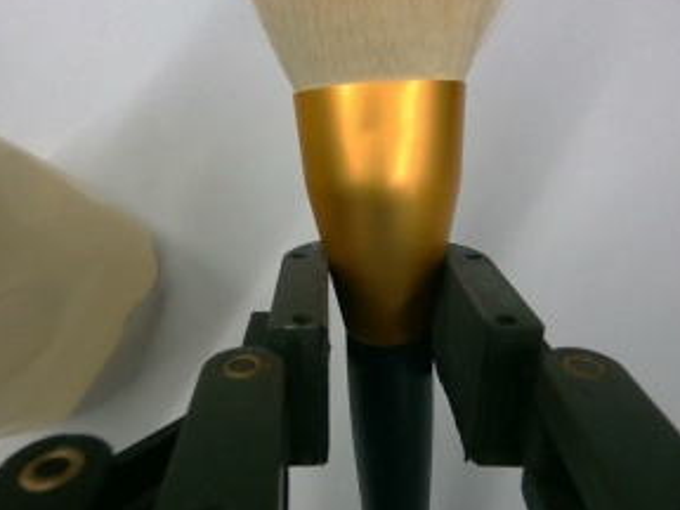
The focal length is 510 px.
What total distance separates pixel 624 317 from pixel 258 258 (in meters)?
0.128

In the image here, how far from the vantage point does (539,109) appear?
0.617 ft

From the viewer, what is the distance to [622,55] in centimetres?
18.9

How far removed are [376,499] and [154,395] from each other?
4.50 inches

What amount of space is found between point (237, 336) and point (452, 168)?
127 mm

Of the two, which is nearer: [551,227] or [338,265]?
[338,265]

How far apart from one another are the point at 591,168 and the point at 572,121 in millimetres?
19

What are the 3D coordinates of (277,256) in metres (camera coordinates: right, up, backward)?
(-0.023, 0.000, -0.189)

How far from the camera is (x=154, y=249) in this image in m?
0.195

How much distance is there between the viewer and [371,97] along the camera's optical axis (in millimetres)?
70

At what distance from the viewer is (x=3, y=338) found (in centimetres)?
12.3

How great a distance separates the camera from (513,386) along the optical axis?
72 millimetres

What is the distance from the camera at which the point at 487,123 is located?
18.9 cm

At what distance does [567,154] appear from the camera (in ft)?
0.603

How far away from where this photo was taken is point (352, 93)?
0.070 metres

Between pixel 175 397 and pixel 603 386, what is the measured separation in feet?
0.502

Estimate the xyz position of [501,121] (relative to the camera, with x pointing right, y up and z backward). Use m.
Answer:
(0.060, 0.049, -0.189)

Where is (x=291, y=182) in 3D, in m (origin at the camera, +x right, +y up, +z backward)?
(-0.018, 0.027, -0.194)

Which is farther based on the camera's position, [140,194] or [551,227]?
[140,194]

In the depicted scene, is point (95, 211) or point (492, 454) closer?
point (492, 454)

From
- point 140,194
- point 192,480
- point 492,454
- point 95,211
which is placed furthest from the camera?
point 140,194

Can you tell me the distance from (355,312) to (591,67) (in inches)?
6.24

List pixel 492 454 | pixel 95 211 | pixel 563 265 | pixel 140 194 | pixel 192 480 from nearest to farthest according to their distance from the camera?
1. pixel 192 480
2. pixel 492 454
3. pixel 95 211
4. pixel 563 265
5. pixel 140 194
